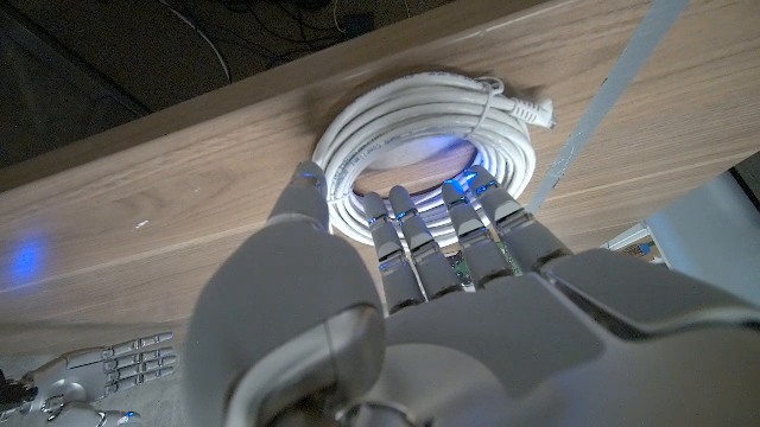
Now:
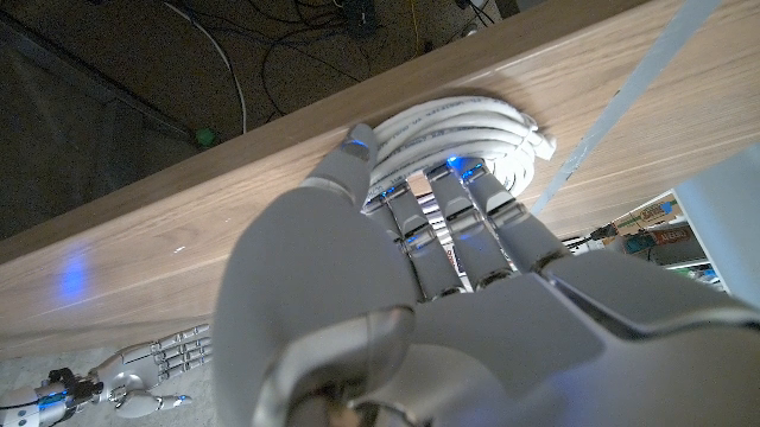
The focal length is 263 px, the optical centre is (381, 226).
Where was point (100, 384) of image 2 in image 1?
[34, 390]
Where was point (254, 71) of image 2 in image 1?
hidden
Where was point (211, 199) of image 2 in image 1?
[180, 158]
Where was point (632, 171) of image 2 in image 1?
[616, 186]
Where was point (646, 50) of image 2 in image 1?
[633, 31]
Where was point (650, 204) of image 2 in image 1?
[629, 244]
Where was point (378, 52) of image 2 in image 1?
hidden
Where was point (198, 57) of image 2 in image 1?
[199, 65]
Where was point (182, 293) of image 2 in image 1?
[145, 288]
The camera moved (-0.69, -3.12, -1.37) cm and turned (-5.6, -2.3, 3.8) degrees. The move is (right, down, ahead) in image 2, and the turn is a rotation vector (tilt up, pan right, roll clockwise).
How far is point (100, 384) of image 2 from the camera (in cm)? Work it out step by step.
In image 1: (34, 390)
Lens distortion: small, but non-square pixels can throw off triangulation
Depth ≈ 44.8 cm
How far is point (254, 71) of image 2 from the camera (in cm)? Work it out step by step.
In image 1: hidden, so can't triangulate
Depth ≈ 103.4 cm
